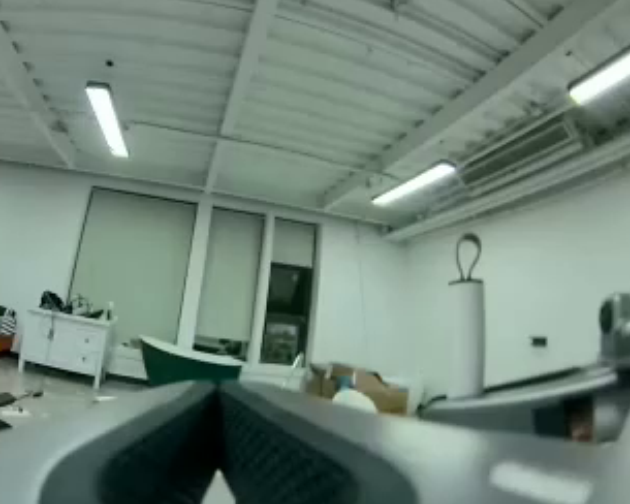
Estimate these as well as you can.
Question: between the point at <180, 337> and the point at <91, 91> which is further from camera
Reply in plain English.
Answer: The point at <180, 337> is more distant.

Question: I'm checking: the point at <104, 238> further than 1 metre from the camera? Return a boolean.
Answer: True

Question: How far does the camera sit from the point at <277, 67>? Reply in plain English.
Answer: Depth: 1.96 metres.

